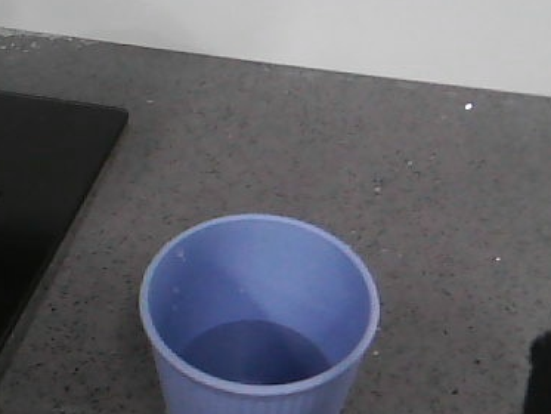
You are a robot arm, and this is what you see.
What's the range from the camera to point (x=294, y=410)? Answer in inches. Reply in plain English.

9.2 inches, roughly.

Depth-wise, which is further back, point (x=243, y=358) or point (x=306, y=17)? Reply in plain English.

Point (x=306, y=17) is further away.

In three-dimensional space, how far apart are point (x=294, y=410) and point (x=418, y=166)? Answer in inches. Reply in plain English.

They're about 11.5 inches apart.

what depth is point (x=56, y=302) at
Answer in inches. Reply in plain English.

Around 15.1 inches.

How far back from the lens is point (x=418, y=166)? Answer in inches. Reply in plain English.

The depth is 19.5 inches.

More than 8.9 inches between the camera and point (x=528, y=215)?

Yes.

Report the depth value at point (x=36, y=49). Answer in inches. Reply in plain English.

Approximately 22.6 inches.

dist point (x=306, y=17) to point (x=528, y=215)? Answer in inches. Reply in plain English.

That's roughly 8.8 inches.

